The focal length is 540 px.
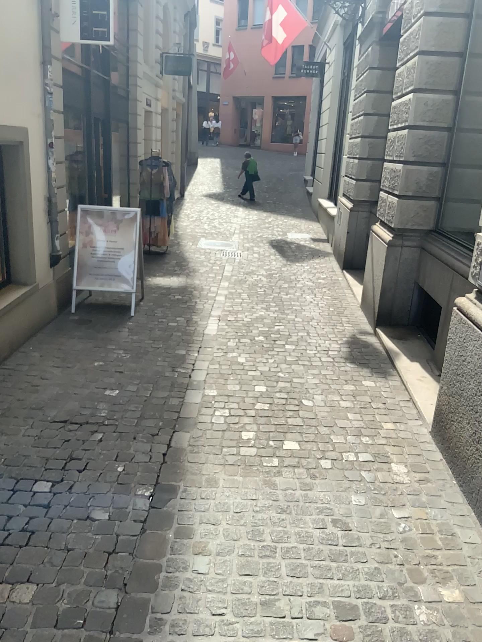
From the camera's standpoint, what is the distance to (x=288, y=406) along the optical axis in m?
3.76

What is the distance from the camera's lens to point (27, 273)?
468cm

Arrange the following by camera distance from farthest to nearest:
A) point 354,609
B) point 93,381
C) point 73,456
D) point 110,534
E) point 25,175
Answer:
point 25,175 → point 93,381 → point 73,456 → point 110,534 → point 354,609

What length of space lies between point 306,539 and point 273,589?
34cm

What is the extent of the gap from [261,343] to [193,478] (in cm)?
222

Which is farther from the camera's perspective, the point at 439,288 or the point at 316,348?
the point at 316,348

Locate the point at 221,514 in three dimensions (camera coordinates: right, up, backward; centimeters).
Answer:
(-9, -96, -257)

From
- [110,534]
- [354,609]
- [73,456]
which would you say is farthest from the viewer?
[73,456]

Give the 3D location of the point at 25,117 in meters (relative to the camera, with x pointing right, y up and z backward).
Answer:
(-1.83, 1.67, -4.55)

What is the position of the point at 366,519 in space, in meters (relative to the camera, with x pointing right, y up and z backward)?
(0.61, -0.99, -2.57)

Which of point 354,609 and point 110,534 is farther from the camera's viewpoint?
point 110,534

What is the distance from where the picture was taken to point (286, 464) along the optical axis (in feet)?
9.93

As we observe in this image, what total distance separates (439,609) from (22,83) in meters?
4.65

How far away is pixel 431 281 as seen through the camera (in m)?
4.80

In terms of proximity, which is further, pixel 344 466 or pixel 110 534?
pixel 344 466

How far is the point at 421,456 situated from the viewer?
3.16 meters

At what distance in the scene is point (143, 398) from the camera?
3750 millimetres

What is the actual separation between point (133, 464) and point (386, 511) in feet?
4.45

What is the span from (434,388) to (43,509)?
2.85 metres

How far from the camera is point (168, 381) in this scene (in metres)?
4.06

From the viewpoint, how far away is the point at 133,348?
464 cm

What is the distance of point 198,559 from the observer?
2.27 m

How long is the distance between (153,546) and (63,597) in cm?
43
